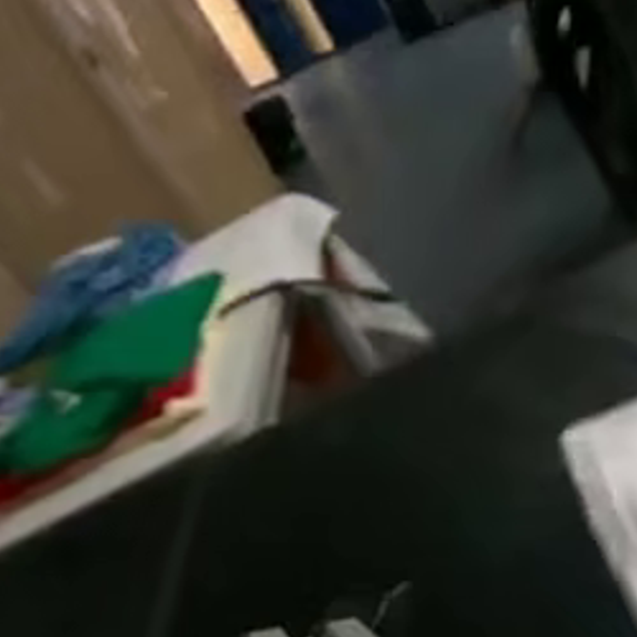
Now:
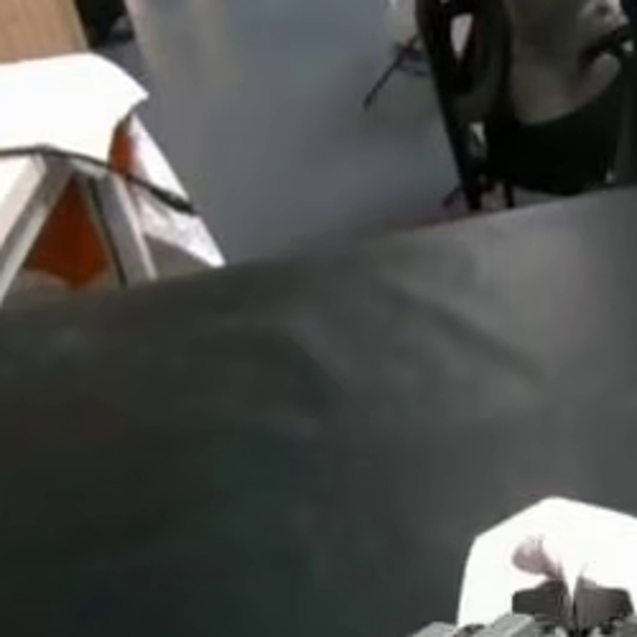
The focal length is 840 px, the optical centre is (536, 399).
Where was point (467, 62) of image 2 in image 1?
[593, 90]
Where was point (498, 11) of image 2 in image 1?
[610, 37]
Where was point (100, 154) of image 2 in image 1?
[315, 274]
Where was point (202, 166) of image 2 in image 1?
[392, 254]
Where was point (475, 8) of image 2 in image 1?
[589, 39]
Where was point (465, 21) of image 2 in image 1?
[584, 53]
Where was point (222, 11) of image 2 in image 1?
[372, 104]
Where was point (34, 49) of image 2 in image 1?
[242, 197]
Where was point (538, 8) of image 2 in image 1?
out of view
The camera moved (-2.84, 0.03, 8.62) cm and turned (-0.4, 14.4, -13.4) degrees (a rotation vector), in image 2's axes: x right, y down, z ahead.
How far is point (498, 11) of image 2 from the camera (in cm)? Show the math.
Same point in image 1: (610, 37)
Lens distortion: small
With the camera's turn undone = (610, 37) rotated by (0.4, -14.4, 13.4) degrees = (483, 34)
Parallax in y = 34 − 11 = 23 px
Pixels from centre = 34 − 399 = -365 px
Depth = (focal length × move down − pixels from centre × move ahead) ÷ parallax = (840 × 0.03 − (-365) × 8.62) ÷ 23 = (25.2 − (-3146.3)) ÷ 23 = 3171.5 ÷ 23 = 137.9 cm
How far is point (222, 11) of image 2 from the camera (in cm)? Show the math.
Same point in image 1: (372, 104)
Lens distortion: small
With the camera's turn undone = (372, 104) rotated by (0.4, -14.4, 13.4) degrees = (221, 17)
Parallax in y = 17 − 11 = 6 px, too small to triangulate
Depth by eye ≈ 450.5 cm
